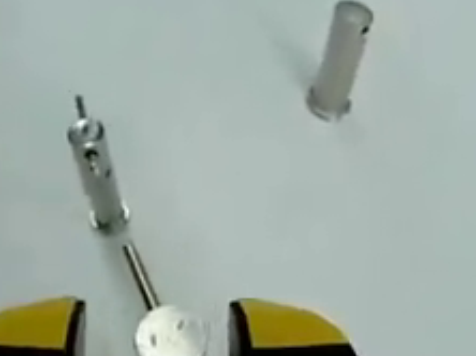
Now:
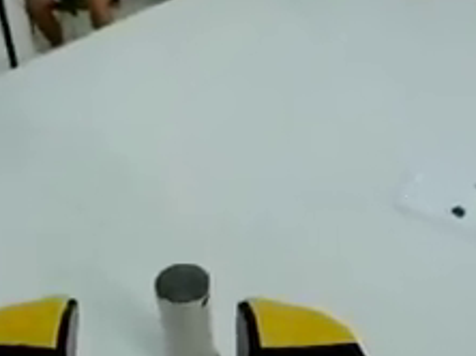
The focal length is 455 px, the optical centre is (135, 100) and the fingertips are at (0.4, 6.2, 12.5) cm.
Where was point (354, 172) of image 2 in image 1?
out of view
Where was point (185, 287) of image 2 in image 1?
[357, 20]
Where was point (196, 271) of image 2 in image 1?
[365, 10]
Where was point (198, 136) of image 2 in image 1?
out of view
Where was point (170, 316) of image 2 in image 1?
[334, 38]
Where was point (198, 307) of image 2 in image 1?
[359, 36]
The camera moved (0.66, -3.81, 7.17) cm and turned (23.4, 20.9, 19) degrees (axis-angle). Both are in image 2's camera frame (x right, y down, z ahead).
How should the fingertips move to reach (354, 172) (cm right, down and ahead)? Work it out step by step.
Same point in image 1: out of view, so can't triangulate
Depth ≈ 27.6 cm
Right of the camera ≈ 14.7 cm
Down from the camera ≈ 4.8 cm
From the fingertips = (right, down, depth) - fingertips = (14.7, 4.8, 27.6) - (0.4, 6.2, 12.5) = (14.3, -1.4, 15.1) cm
Between the fingers? no
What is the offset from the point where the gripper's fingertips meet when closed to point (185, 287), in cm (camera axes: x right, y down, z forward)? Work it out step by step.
Same point in image 1: (357, 20)
Lens distortion: too large to triangulate
Depth ≈ 14.4 cm
Right of the camera ≈ 1.7 cm
Down from the camera ≈ 6.4 cm
From the fingertips = (right, down, depth) - fingertips = (1.7, 6.4, 14.4) - (0.4, 6.2, 12.5) = (1.3, 0.2, 1.9) cm
Between the fingers? no
